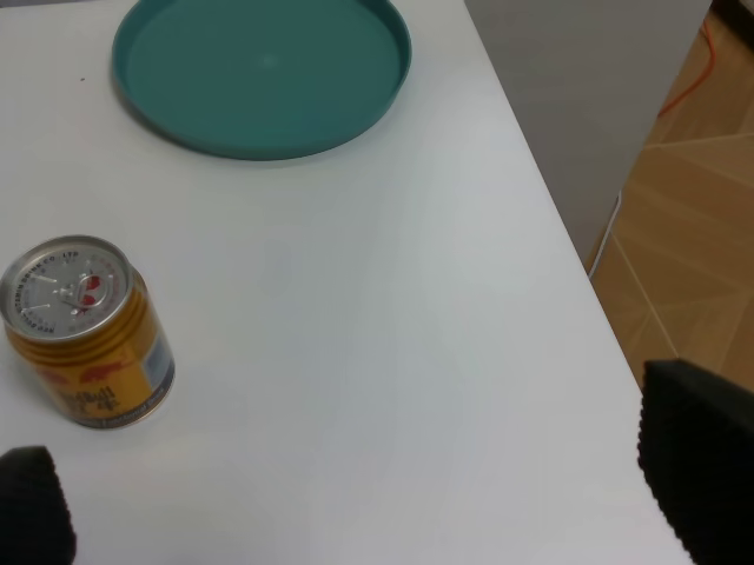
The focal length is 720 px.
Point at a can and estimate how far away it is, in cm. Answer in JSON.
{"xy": [83, 324], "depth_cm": 31.3}
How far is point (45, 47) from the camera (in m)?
0.550
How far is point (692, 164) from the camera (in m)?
1.612
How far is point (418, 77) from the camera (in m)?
0.565
